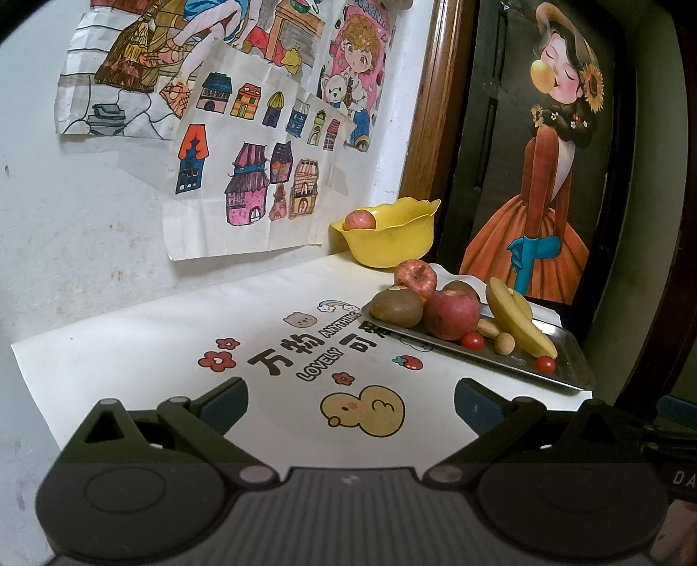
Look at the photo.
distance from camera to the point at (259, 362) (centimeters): 26.0
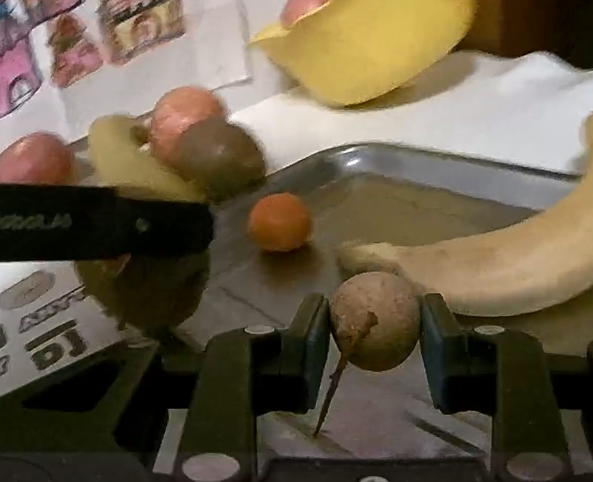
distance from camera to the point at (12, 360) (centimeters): 25.3
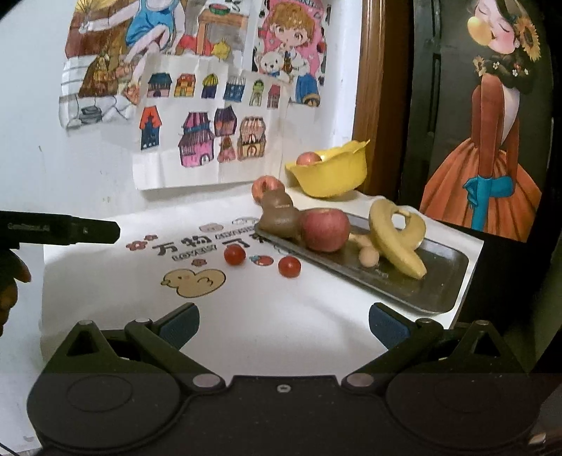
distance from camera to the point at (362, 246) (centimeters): 36.2
